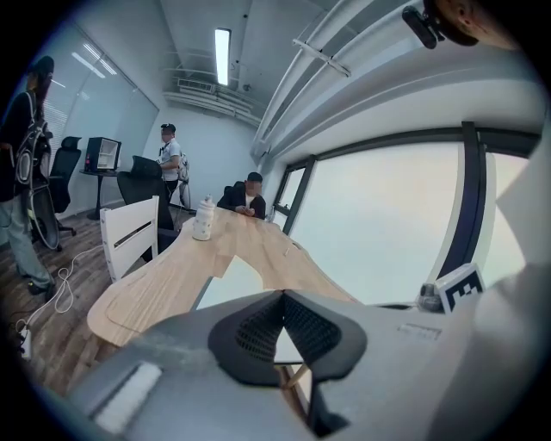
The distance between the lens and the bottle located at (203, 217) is 0.49 m.
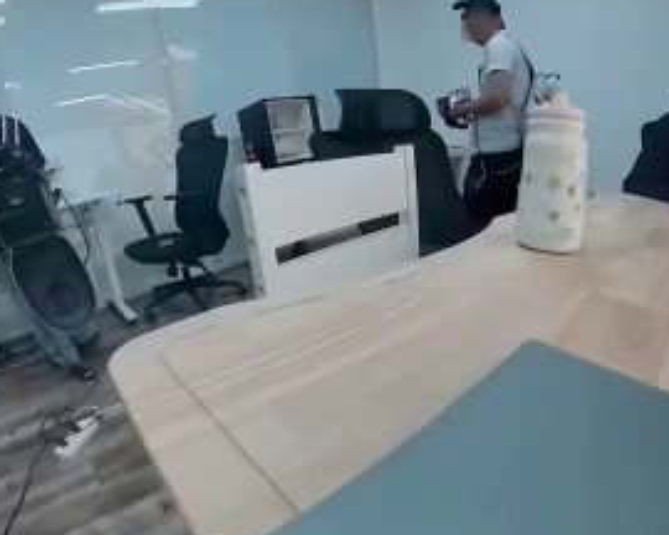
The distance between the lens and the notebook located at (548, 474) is 0.13 m.
